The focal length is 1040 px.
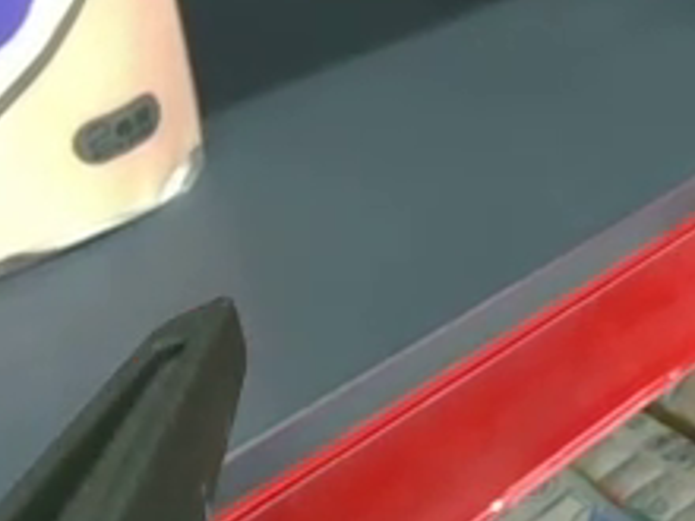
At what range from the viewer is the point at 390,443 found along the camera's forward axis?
0.240 metres

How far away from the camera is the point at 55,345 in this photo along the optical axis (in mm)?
272

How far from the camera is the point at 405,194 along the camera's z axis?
30.4 cm

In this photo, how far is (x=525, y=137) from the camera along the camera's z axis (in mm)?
320

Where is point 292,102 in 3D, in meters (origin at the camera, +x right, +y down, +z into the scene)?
(-0.016, -0.051, 0.361)

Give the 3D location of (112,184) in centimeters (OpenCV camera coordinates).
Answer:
(-6.1, -1.9, 30.3)

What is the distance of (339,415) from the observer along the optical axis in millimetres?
236

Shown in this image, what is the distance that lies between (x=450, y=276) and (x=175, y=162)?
9.3 centimetres

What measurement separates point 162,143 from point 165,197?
17 mm

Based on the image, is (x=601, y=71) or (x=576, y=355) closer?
(x=576, y=355)

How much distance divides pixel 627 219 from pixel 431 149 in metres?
0.072

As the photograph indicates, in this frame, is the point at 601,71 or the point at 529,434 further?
the point at 601,71

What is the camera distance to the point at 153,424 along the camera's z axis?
0.112 meters

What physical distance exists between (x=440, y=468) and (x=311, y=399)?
1.43 inches

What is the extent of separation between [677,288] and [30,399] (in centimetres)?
16.8

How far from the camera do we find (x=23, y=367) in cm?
26.8

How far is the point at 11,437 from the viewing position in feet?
0.819

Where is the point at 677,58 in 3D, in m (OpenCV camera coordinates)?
(0.113, -0.070, 0.352)

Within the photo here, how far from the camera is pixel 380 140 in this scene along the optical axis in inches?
13.04

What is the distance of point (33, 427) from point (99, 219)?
0.074 m
